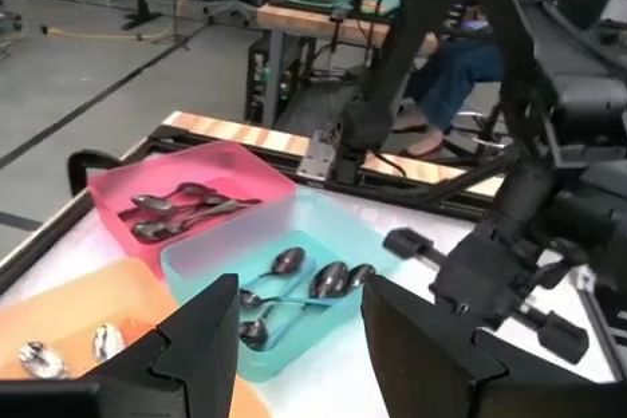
The gripper's vertical error to the orange tray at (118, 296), expressed in its own frame, is 0.20 m down.
The left/right gap between the gripper fingers and the orange tray measures 0.17 m to the left.
The forward offset of the orange tray from the gripper's fingertips along the gripper's axis is 0.34 m.
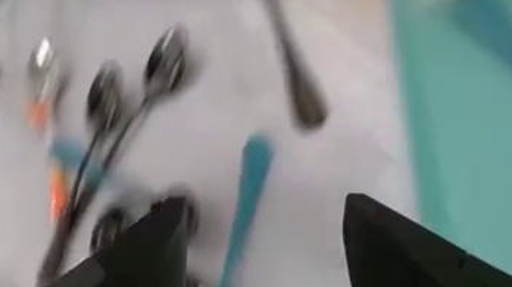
The left/right gap between the gripper fingers and the shiny spoon at (106, 102) measures 0.09 m to the left.
The forward offset of the shiny spoon at (106, 102) from the gripper's fingertips along the gripper's axis is 0.26 m.
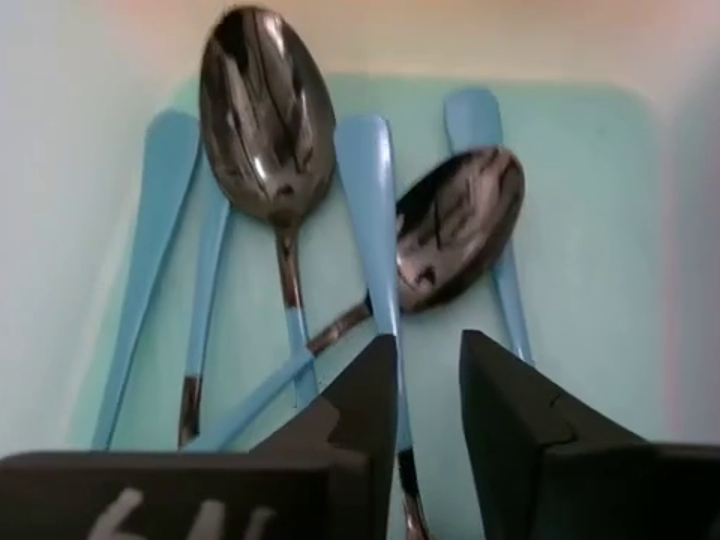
The left/right gap between the gripper fingers and the teal-handled spoon at (174, 128) measures 0.08 m to the left.
The forward offset of the teal-handled spoon at (174, 128) from the gripper's fingertips along the gripper's axis is 0.08 m.
